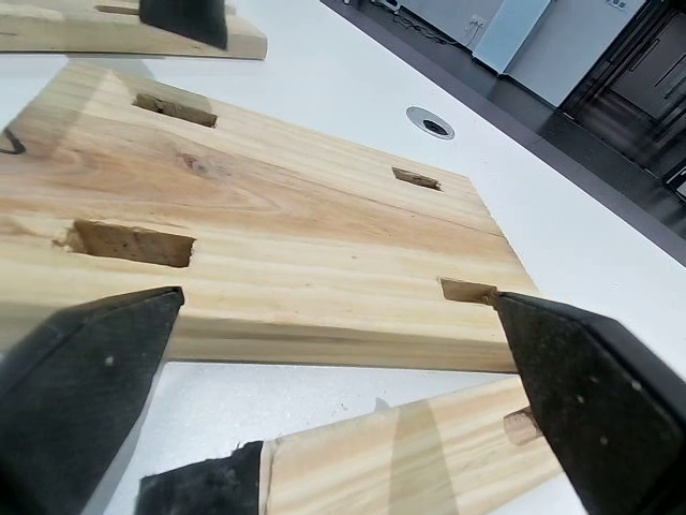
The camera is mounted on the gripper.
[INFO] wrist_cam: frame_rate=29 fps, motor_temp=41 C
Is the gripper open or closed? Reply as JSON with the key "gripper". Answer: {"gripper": "open"}
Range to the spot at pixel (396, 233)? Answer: About 6.2 inches.
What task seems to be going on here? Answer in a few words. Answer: Assembling wooden parts
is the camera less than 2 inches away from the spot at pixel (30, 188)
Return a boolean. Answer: False
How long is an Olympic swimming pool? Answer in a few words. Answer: 50 metres
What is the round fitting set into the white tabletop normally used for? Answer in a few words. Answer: Passing cables through the table
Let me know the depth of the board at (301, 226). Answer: I'd say 5.3 inches.
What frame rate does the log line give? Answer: The log line gives a frame rate of 29 fps.
